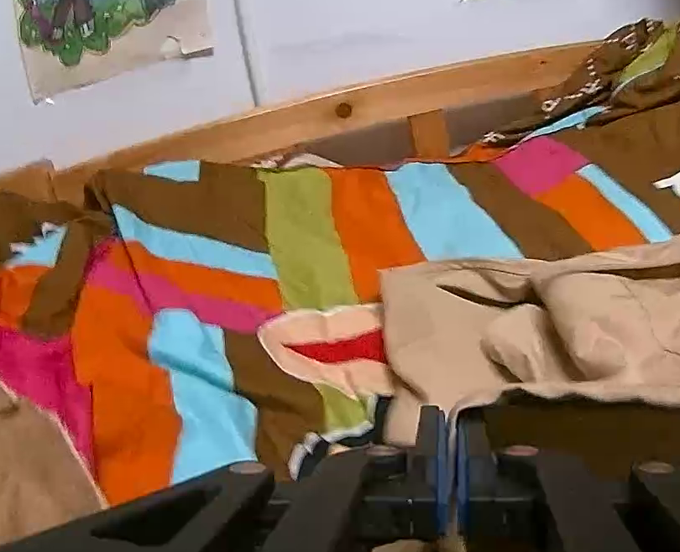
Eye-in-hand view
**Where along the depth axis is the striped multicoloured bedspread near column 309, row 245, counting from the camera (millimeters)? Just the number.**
630

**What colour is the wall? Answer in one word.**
White

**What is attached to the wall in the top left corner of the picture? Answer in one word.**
Picture

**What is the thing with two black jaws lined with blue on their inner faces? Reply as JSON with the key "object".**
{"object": "gripper"}

